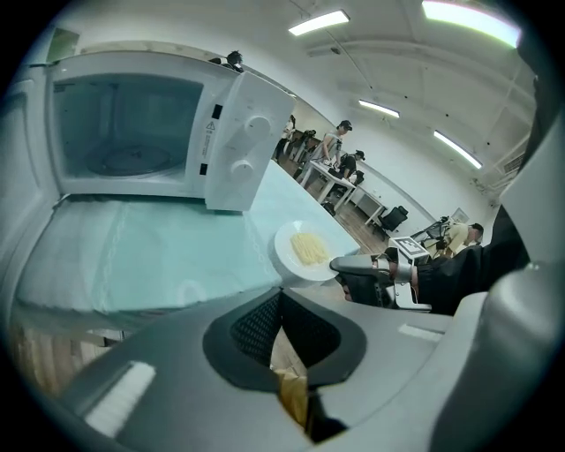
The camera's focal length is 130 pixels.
(1) Compared with the spot at pixel (258, 108), is the spot at pixel (290, 193) farther from the camera?
Solution: yes
(2) Please verify whether the lens is less than 10 cm from the spot at pixel (216, 147).
Solution: no
(3) What's the distance from my viewpoint to the spot at pixel (403, 210)? (Unit: centimetres)
Solution: 309.0
(4) Depth of the spot at pixel (369, 275) from the viewer? (Unit: centimetres)
Solution: 20.4
(5) Determine the distance from the spot at pixel (290, 193) to the spot at pixel (216, 147). (Unit: centimetres)
Solution: 39.1
(6) For this photo, is the spot at pixel (305, 127) or the spot at pixel (390, 149) closer to the camera?
Solution: spot at pixel (390, 149)
